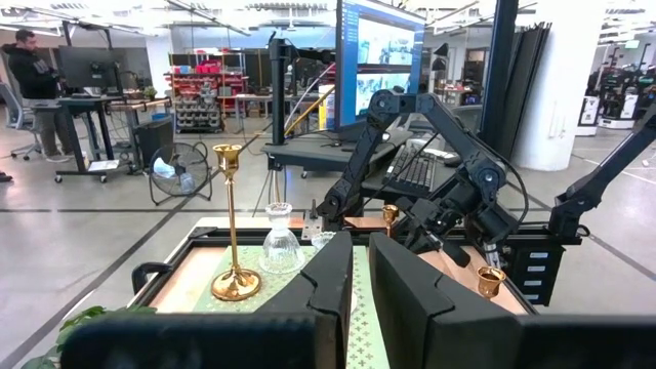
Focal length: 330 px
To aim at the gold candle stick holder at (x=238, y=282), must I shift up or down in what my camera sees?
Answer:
down
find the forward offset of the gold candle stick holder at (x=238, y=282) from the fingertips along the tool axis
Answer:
0.280 metres
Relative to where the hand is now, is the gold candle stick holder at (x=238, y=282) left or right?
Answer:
left
